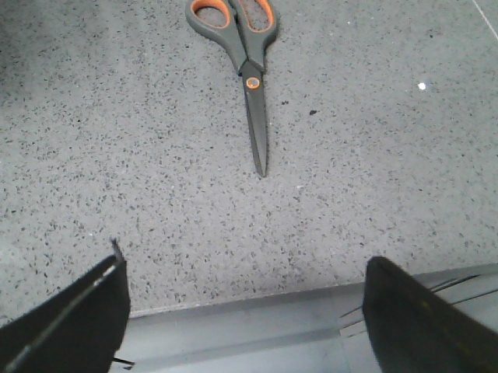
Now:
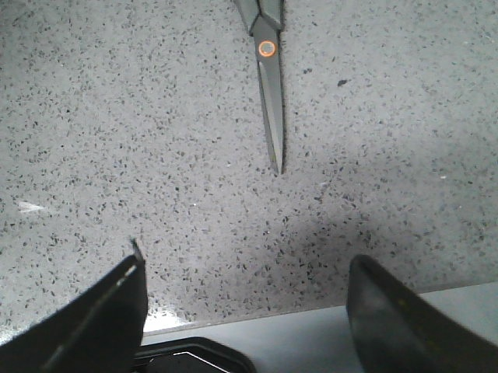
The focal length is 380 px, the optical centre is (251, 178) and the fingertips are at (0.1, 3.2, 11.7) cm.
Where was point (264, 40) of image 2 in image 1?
[251, 77]
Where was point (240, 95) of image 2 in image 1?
[229, 116]
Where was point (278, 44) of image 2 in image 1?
[261, 81]
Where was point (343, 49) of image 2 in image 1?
[313, 89]
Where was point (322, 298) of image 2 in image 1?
[302, 282]
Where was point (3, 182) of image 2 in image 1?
[10, 174]
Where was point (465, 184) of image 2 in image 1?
[417, 191]
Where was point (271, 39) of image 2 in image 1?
[257, 76]
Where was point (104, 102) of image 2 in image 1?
[112, 115]
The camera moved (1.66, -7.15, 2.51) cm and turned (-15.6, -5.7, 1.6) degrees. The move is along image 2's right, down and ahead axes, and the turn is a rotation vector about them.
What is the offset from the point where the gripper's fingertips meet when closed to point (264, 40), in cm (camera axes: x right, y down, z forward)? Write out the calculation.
Same point in image 1: (251, 77)
Lens distortion: small
Without the rotation = (251, 77) rotated by (15.6, 5.7, -1.6) degrees = (287, -47)
Shift in y = -47 - 40 = -87 px
Pixels from centre = -47 - 178 = -225 px
Depth = (focal length * move down - pixels from centre * move ahead) / shift = (380 * (-7.15) - (-225) * 2.51) / (-87) = (-2717 - (-564.75)) / (-87) = -2152.25 / (-87) = 24.7 cm
Right of the camera = (x - centre x) * depth / focal length = (264 - 251) * 24.7 / 380 = 0.8 cm
Down from the camera = (y - centre y) * depth / focal length = (40 - 178) * 24.7 / 380 = -9.0 cm
From the fingertips = (right, down, depth) - fingertips = (0.8, -9.0, 24.7) - (0.1, 3.2, 11.7) = (0.7, -12.2, 13.0) cm
Between the fingers? no
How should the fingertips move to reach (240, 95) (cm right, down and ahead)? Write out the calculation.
Same point in image 1: (229, 116)
Lens distortion: small
Without the rotation = (229, 116) rotated by (15.6, 5.7, -1.6) degrees = (263, 2)
Shift in y = 2 - 95 = -93 px
Pixels from centre = 2 - 178 = -176 px
Depth = (focal length * move down - pixels from centre * move ahead) / shift = (380 * (-7.15) - (-176) * 2.51) / (-93) = (-2717 - (-441.76)) / (-93) = -2275.24 / (-93) = 24.5 cm
Right of the camera = (x - centre x) * depth / focal length = (240 - 251) * 24.5 / 380 = -0.7 cm
Down from the camera = (y - centre y) * depth / focal length = (95 - 178) * 24.5 / 380 = -5.4 cm
From the fingertips = (right, down, depth) - fingertips = (-0.7, -5.4, 24.5) - (0.1, 3.2, 11.7) = (-0.8, -8.6, 12.8) cm
Between the fingers? no
